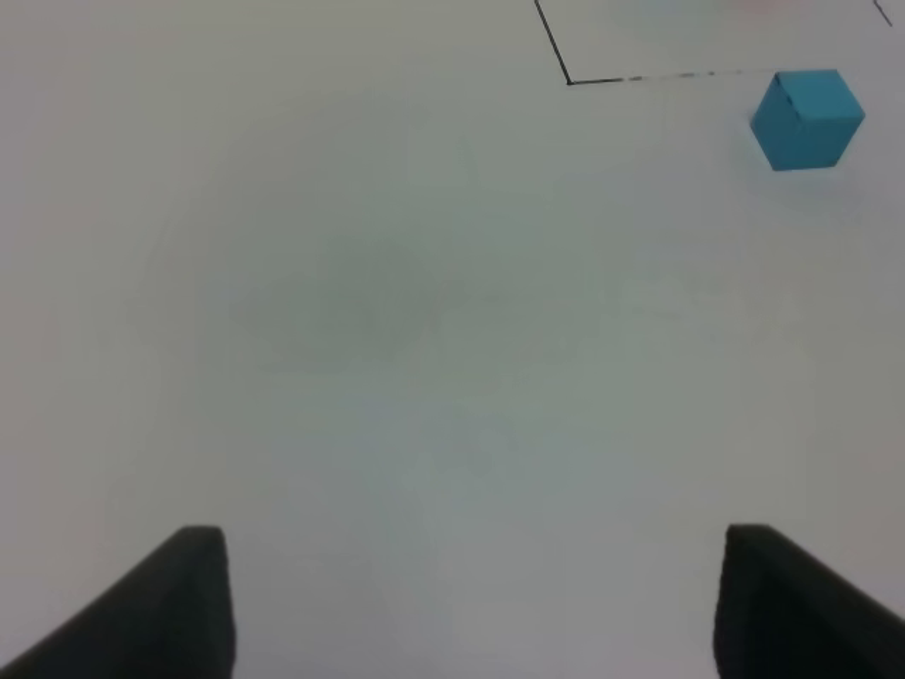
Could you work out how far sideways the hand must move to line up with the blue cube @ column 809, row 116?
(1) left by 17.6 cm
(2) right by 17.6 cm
(2)

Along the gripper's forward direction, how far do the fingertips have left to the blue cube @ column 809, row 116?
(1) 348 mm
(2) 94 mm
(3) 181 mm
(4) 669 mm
(1)

